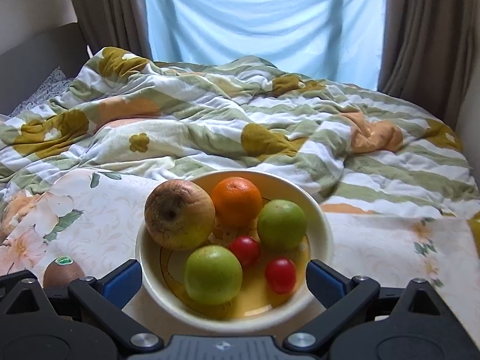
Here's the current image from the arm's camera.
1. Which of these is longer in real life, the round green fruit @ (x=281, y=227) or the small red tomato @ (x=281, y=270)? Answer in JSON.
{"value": "round green fruit"}
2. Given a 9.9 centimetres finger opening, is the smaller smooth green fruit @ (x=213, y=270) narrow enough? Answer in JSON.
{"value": true}
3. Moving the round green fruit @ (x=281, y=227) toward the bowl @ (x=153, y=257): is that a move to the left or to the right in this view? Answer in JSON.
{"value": "left"}
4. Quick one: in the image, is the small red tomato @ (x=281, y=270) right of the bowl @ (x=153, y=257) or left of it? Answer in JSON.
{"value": "right"}
